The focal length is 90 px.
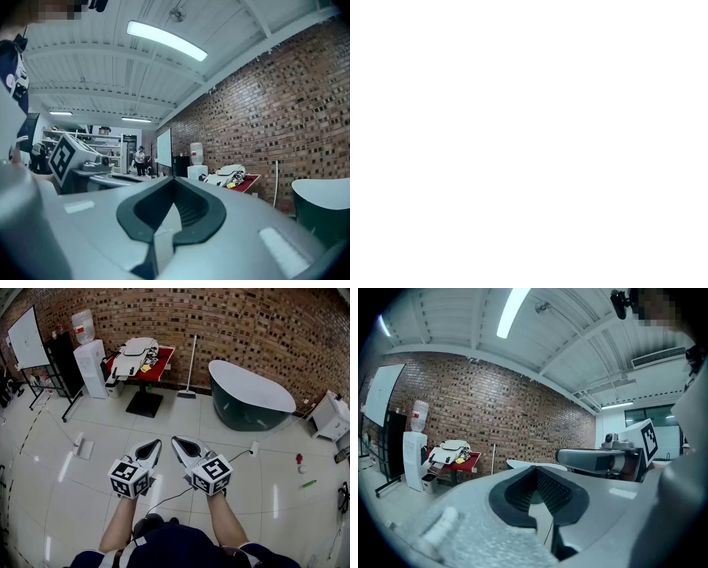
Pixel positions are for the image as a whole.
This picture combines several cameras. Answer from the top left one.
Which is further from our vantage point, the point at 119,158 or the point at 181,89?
the point at 119,158

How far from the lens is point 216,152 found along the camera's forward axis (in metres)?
1.644

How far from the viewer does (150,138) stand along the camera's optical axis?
469.8 centimetres

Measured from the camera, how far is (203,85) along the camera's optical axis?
1929 mm

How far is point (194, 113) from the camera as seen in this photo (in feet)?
7.248

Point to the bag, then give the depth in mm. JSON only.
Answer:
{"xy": [229, 174], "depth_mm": 890}

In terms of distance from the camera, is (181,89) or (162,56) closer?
(162,56)

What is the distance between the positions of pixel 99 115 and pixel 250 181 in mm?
4972

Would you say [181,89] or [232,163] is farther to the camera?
[181,89]

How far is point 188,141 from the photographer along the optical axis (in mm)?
2409

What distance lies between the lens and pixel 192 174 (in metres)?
1.634

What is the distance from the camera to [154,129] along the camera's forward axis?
4716 millimetres

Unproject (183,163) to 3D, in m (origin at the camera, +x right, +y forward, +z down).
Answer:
(0.217, 2.166, 0.575)

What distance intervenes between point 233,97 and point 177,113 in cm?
188.6

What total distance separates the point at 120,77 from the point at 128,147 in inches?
149.49

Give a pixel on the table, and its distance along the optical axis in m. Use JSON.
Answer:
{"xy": [249, 180], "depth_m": 0.784}

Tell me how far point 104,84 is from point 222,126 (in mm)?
3001

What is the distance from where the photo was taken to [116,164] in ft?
10.856

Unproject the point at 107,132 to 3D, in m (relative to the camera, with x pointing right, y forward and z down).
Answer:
(-2.858, 3.299, -0.300)
